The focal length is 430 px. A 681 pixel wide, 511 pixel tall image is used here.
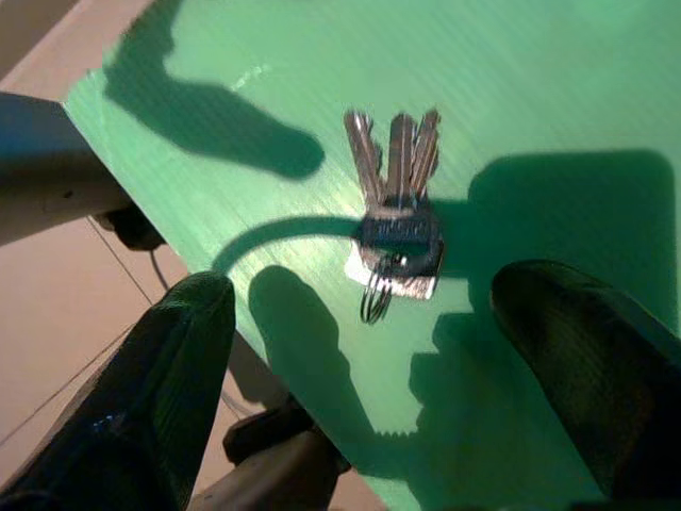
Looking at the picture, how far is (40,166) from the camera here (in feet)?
0.732

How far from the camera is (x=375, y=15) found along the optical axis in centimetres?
12.3

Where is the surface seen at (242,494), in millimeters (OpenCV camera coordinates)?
(-70, 172, 308)

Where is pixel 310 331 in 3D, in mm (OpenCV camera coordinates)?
(-9, 22, 124)

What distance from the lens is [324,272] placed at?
0.404 feet

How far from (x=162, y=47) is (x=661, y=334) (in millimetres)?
145

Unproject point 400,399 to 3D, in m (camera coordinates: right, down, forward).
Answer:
(0.017, 0.041, 0.120)

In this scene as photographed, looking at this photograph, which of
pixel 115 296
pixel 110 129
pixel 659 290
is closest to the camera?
pixel 659 290

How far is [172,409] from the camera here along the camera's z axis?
0.066 meters

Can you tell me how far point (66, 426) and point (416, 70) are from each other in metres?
0.113

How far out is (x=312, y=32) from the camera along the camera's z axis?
12.5 centimetres

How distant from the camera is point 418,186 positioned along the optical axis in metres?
0.119

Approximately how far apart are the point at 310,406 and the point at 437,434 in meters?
0.036

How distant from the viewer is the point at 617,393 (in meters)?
0.066

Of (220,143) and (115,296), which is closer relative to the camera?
(220,143)

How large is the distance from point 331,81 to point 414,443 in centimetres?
10.5

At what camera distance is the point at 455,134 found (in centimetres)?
11.8

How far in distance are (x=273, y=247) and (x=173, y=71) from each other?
0.063 m

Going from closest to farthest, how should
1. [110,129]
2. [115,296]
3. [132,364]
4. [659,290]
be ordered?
[132,364] → [659,290] → [110,129] → [115,296]

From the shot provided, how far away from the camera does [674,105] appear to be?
11.0 centimetres

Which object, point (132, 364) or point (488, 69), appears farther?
point (488, 69)

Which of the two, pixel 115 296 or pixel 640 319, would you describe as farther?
pixel 115 296
